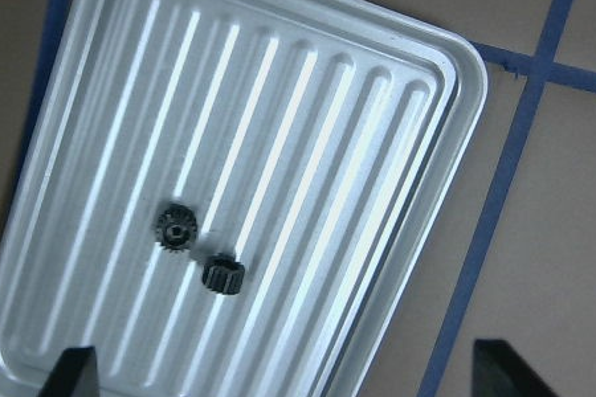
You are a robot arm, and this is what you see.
> Planning a pinch grasp on the small dark toothed bearing gear at (175, 222): how wide is it? (Unit: centimeters)
It measures about 1.9 centimeters.
